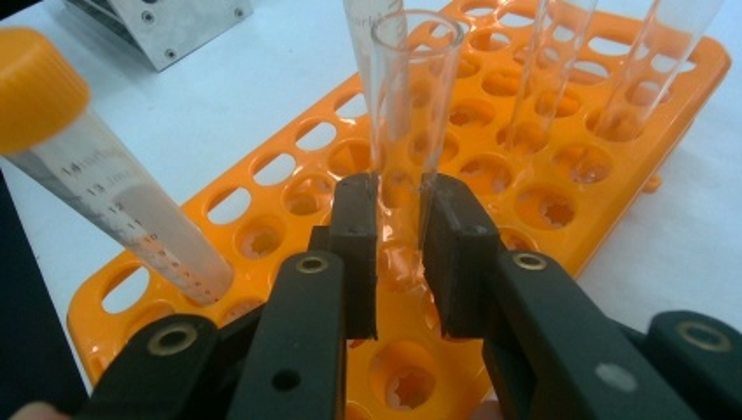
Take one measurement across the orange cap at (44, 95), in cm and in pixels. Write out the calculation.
Real size: about 1.7 cm
Edges: (44, 37), (44, 139)
Size in pixels = 139 - 37 = 102 px
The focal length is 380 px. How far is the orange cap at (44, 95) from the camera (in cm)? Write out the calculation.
Distance = focal length * real size / size in pixels = 380 * 1.7 / 102 = 6.3 cm
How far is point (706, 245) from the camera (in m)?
0.153
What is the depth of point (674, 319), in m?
0.061
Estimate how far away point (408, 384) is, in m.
0.106
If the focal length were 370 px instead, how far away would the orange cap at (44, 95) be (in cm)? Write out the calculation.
Distance = focal length * real size / size in pixels = 370 * 1.7 / 102 = 6.2 cm
